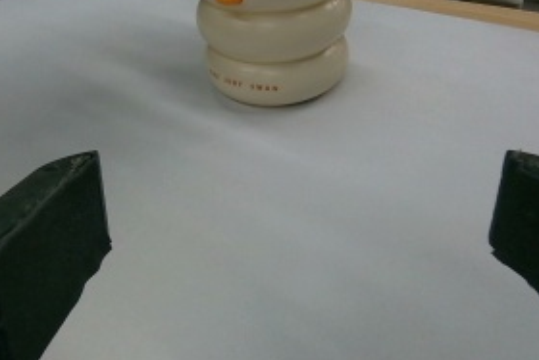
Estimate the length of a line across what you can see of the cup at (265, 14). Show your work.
Physical span ≈ 9.9 cm
Opposite edges: (197, 25), (351, 1)
Apparent span = sqrt((351 - 197)^2 + (25 - 1)^2) = 156 px
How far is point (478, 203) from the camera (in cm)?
20.5
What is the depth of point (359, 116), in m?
0.270
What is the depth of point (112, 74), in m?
0.339
